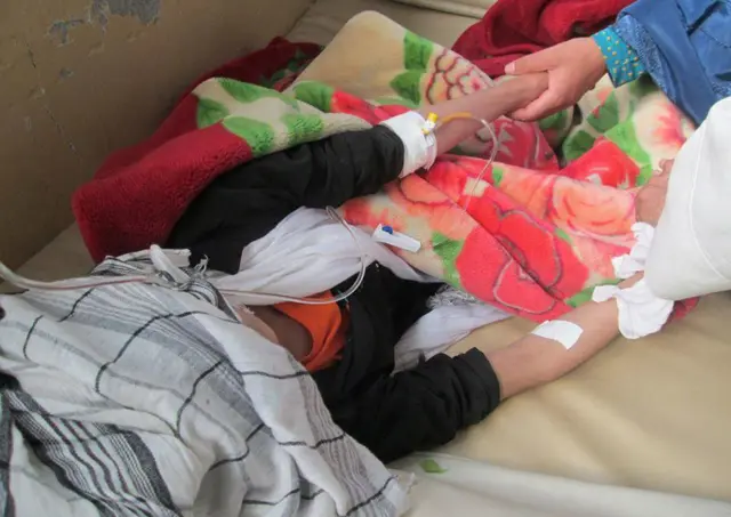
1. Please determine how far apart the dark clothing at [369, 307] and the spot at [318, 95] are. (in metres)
roughly 0.41 m
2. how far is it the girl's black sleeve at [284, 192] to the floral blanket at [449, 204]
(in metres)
About 0.26 m, straight-line.
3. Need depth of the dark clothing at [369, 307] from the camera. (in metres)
It's 1.58 m away.
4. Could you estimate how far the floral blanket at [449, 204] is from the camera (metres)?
The depth is 1.65 m.
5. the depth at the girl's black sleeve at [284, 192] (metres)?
Maybe 1.57 m.
